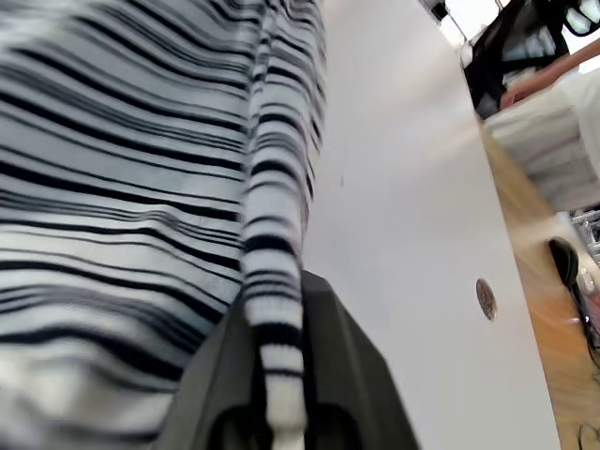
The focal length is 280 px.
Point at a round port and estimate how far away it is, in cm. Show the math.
Location: (486, 298)
Edge pixels: (479, 279), (493, 318)
Size in pixels = √((493 - 479)² + (318 - 279)²) = 41 px
Actual size ≈ 4.0 cm
Distance from the camera = focal length · actual size / size in pixels = 280 · 4.0 / 41 = 27.3 cm
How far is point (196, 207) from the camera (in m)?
0.104
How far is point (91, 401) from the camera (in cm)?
8.1
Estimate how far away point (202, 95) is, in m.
0.128
